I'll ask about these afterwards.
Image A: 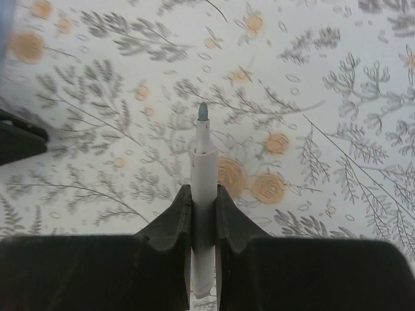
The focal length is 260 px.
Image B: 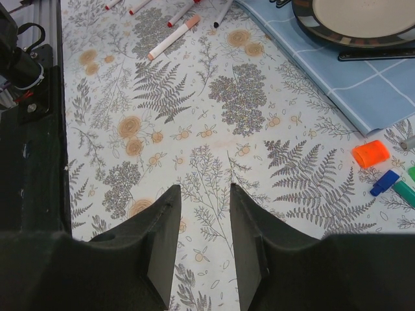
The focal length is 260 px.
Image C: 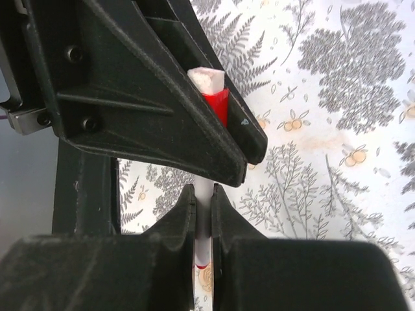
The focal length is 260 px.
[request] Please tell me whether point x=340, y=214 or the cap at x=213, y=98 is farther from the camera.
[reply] point x=340, y=214
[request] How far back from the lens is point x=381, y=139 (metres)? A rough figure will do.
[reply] 0.21
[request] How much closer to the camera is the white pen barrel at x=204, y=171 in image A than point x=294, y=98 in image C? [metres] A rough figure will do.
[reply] 0.14
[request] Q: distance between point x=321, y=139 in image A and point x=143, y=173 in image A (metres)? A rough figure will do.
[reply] 0.16
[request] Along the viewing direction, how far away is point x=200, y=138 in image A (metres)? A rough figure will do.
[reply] 0.11
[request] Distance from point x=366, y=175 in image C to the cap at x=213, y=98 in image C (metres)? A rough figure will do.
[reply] 0.17
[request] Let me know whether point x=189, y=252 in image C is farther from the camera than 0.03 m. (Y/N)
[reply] Y.
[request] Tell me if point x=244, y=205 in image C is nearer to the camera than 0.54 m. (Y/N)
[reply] Y.
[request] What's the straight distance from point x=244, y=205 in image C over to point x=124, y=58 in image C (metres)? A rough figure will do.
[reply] 0.19
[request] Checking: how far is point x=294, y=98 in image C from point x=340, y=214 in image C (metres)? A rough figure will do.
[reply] 0.12
